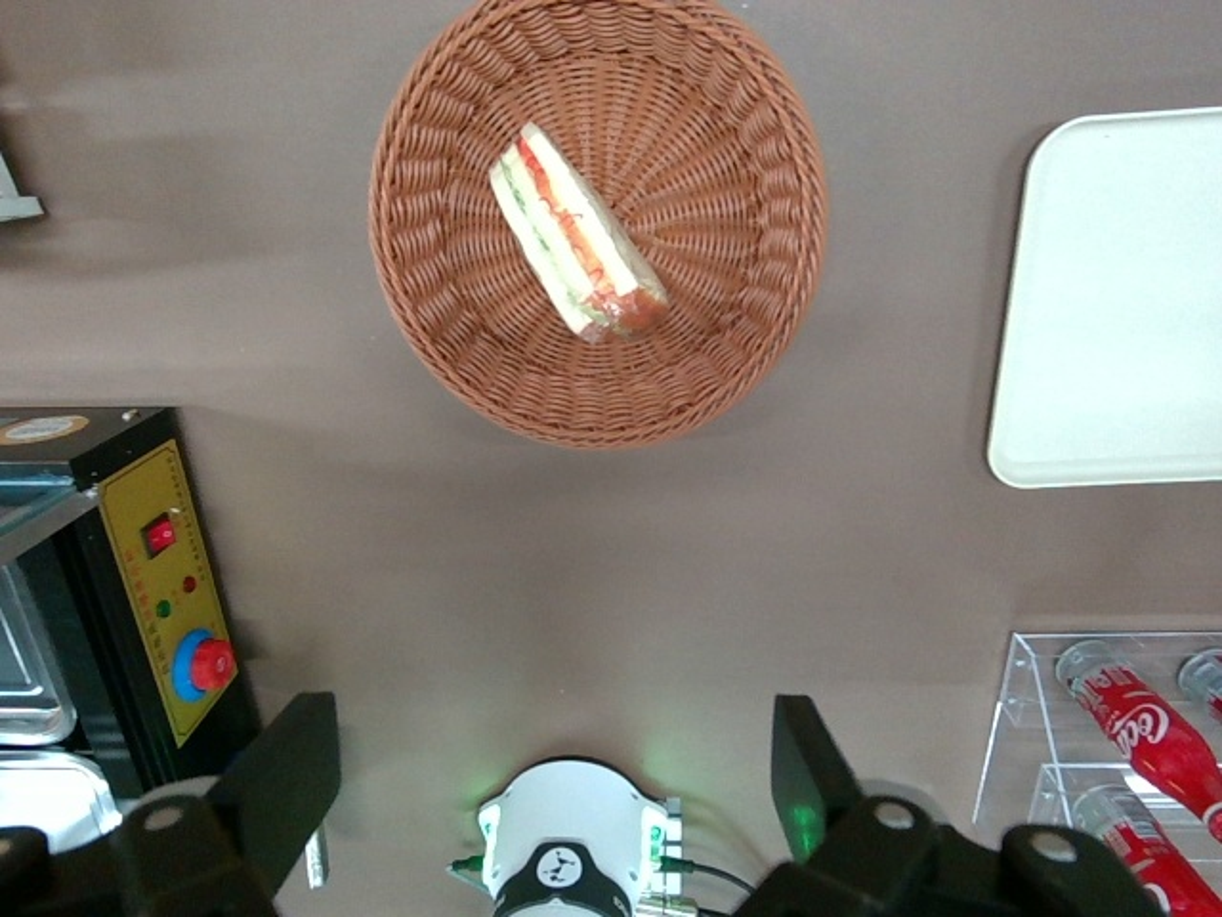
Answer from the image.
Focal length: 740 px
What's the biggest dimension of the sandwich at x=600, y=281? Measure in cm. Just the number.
14.1
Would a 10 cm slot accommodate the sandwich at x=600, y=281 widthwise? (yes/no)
yes
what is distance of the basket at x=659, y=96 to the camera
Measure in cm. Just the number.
47.8
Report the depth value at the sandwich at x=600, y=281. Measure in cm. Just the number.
41.8
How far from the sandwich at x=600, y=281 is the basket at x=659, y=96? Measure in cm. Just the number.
15.3
